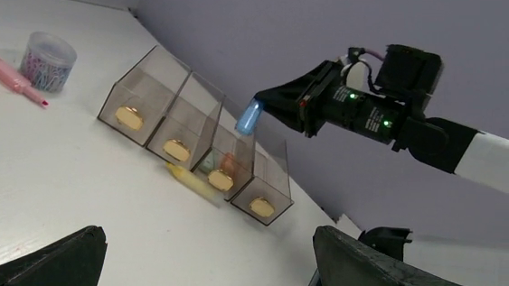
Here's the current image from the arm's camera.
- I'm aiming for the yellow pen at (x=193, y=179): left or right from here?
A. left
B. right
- A.
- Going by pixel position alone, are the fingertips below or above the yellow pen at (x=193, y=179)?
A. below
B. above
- A.
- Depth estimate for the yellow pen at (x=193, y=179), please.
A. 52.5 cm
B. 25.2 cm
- A.
